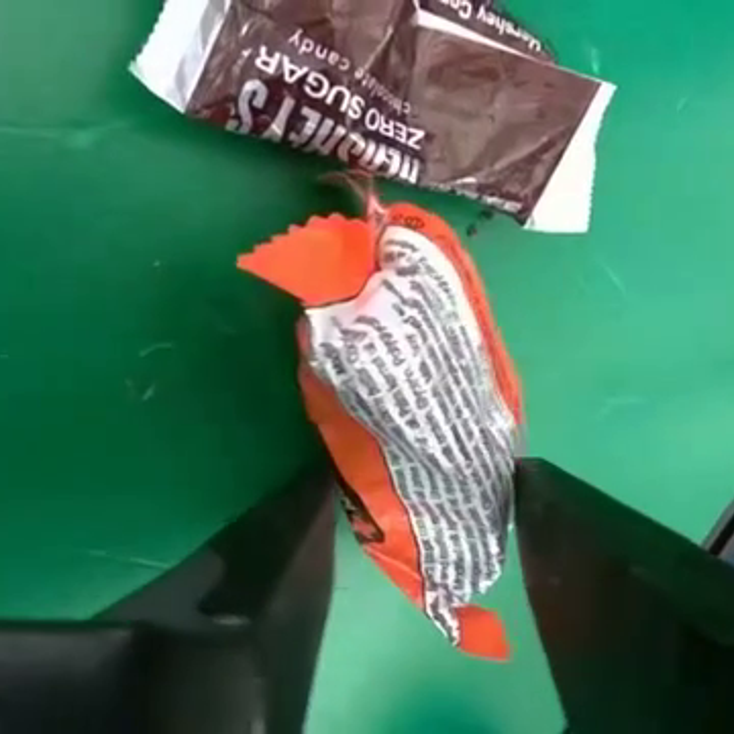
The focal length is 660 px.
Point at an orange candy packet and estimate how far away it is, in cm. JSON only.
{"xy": [410, 388], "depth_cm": 8.6}
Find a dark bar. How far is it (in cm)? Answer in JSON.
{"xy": [376, 92], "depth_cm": 8.9}
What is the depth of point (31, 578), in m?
0.089
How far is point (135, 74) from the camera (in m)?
0.078
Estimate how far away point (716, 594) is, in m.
0.061
